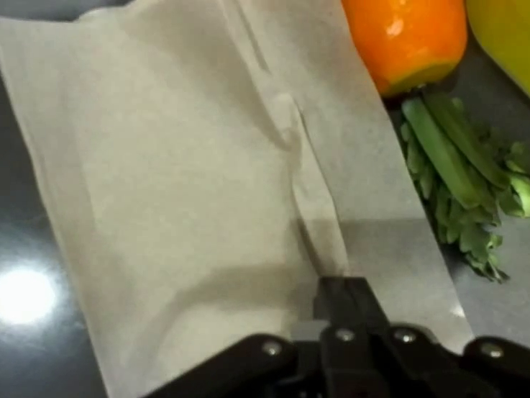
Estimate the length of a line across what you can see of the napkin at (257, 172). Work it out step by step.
Real size ≈ 11.7 cm
Endpoints: (56, 239), (393, 127)
Apparent size = √((393 − 56)² + (239 − 127)²) = 355 px
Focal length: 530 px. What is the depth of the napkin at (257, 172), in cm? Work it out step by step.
Distance = focal length × real size / apparent size = 530 × 11.7 / 355 = 17.5 cm
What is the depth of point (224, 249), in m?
0.181
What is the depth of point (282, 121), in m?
0.176
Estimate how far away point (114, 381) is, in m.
0.178
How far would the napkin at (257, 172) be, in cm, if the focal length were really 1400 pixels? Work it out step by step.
Distance = focal length × real size / apparent size = 1400 × 11.7 / 355 = 46.1 cm
